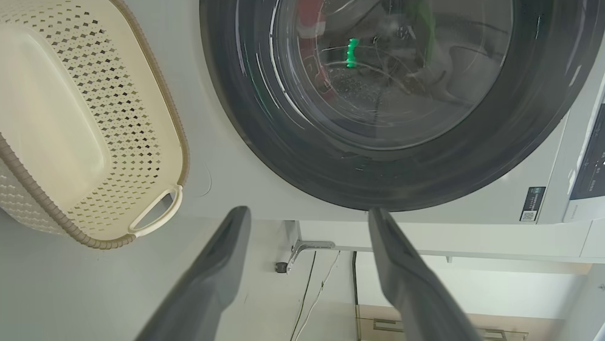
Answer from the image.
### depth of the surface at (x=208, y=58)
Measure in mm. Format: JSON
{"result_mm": 390}

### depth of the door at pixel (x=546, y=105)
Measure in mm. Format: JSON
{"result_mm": 312}

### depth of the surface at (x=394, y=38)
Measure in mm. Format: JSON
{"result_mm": 395}

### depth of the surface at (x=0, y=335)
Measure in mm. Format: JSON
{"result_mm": 344}

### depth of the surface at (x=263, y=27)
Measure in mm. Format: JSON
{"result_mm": 392}

